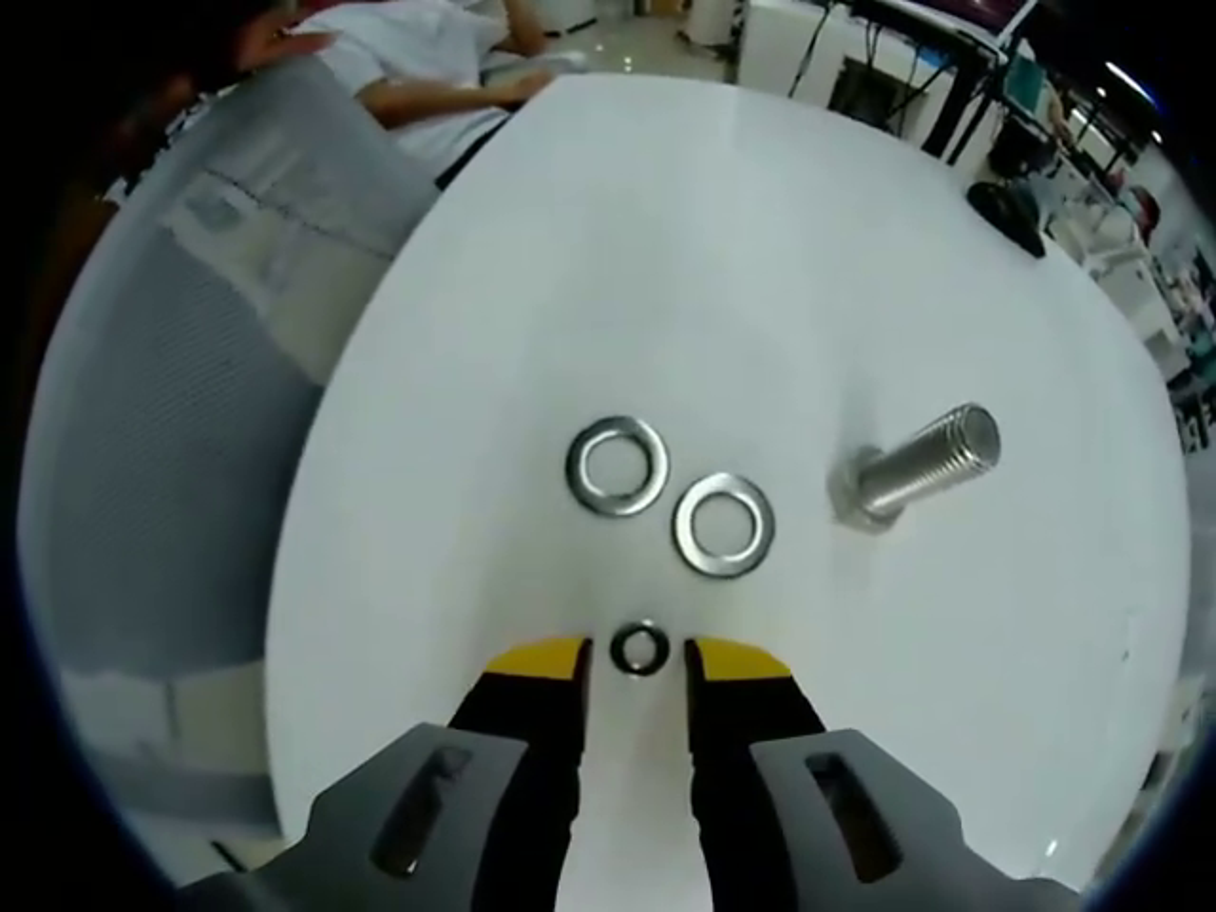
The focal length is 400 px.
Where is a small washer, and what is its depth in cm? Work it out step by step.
Position in the image: (715, 485)
Opposite edges: (687, 490), (759, 561)
Apparent size = sqrt((759 - 687)^2 + (561 - 490)^2) = 101 px
Physical size: about 3.4 cm
Distance from the camera = focal length * physical size / apparent size = 400 * 3.4 / 101 = 13.5 cm
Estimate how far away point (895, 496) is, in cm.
10.6
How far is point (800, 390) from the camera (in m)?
0.145
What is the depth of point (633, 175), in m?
0.189
